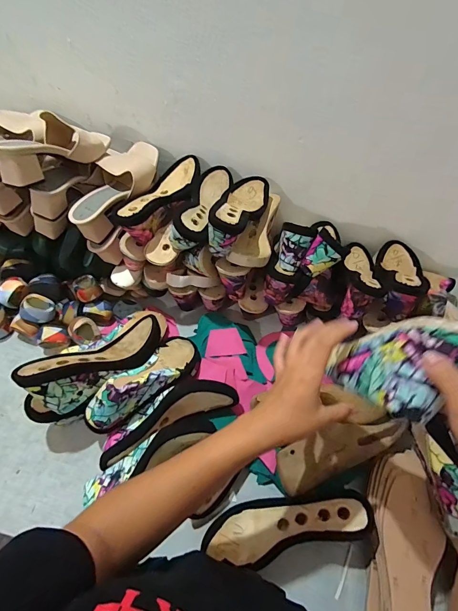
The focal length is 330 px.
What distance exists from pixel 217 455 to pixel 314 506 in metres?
0.242

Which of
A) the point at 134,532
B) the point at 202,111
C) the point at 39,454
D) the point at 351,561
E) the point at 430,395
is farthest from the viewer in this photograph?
the point at 202,111

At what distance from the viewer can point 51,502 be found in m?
0.523

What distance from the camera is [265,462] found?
1.797ft

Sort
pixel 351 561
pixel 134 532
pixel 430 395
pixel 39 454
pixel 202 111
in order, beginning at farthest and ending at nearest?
pixel 202 111, pixel 39 454, pixel 351 561, pixel 134 532, pixel 430 395

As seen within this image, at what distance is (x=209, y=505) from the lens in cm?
51.3

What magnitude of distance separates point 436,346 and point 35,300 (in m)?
0.681

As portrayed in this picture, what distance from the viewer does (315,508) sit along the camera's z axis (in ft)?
1.573

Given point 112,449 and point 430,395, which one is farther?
point 112,449

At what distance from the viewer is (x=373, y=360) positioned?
1.088 ft

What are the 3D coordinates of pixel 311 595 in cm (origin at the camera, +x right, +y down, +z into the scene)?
(11.6, 40.8, 46.9)

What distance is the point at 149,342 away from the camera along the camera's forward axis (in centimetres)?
59.3

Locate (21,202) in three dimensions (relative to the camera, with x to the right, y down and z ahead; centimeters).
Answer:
(-39.4, -19.6, 63.4)

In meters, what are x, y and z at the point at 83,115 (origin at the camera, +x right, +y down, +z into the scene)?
(-0.303, -0.395, 0.696)

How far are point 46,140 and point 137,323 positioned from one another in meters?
0.373

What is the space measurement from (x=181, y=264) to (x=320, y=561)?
54.4cm

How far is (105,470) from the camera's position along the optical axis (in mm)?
519

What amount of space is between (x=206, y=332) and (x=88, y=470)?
0.316 m

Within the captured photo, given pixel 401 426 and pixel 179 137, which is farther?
pixel 179 137

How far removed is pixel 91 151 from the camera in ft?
2.011

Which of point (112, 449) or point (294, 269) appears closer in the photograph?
point (112, 449)

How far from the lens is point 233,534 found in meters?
0.488

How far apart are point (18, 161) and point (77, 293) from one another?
0.264 m
